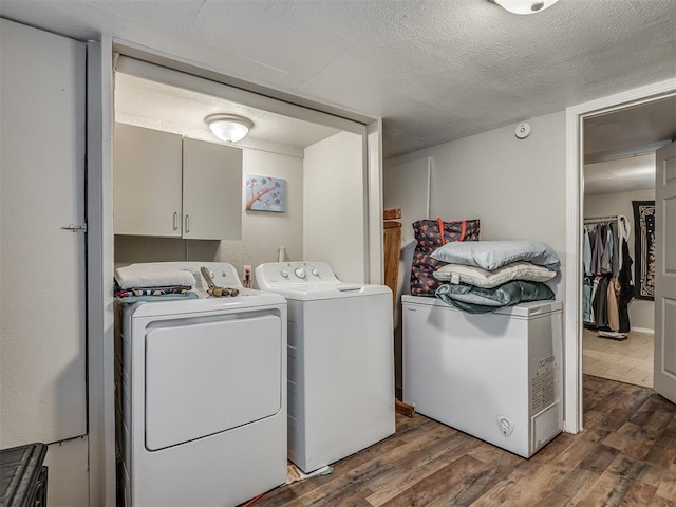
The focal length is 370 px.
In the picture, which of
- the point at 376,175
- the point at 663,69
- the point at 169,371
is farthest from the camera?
the point at 376,175

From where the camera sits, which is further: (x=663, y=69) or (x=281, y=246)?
(x=281, y=246)

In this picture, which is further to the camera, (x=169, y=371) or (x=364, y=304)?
(x=364, y=304)

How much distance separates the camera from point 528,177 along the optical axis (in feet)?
8.53

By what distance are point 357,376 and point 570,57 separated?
1975 millimetres

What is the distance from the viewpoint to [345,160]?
2.72 meters

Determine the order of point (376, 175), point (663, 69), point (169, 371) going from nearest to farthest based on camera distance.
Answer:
point (169, 371)
point (663, 69)
point (376, 175)

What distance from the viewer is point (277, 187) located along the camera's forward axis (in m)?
2.86

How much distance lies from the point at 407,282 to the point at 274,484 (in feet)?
6.57

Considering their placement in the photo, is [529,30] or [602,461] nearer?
[529,30]

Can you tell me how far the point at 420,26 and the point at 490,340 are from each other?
5.66ft

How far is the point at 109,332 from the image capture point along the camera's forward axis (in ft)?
5.29

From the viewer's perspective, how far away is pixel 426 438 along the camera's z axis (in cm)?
230

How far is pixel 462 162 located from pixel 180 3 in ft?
7.64

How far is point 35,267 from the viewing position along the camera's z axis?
5.07ft

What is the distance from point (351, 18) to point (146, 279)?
141cm

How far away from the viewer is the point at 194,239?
2396 mm

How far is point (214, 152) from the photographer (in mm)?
2334

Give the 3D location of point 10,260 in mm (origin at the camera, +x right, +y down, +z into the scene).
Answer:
(-1339, 28, 1496)

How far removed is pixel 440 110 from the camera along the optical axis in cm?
245

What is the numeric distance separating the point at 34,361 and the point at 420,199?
113 inches

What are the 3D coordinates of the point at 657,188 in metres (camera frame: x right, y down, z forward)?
(2.60, -0.53, 2.98)

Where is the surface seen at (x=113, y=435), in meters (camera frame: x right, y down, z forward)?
(-1.00, 0.81, 1.63)
